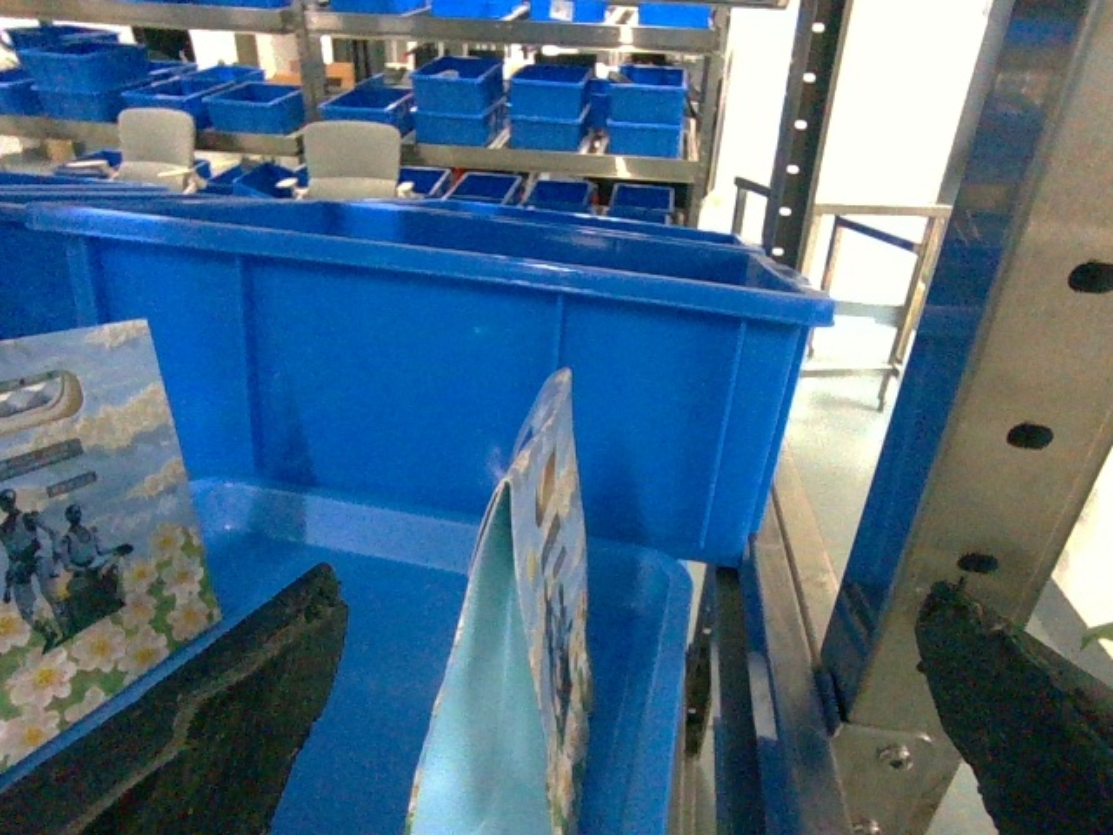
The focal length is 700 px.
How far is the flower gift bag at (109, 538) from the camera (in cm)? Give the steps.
Real size ≈ 15.8 cm
Edge pixels: (109, 326), (109, 696)
Size in pixels = 696 - 326 = 370 px
Distance = focal length · real size / size in pixels = 700 · 15.8 / 370 = 29.9 cm
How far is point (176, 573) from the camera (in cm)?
32.7
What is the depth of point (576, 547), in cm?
28.8
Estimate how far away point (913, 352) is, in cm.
24.9
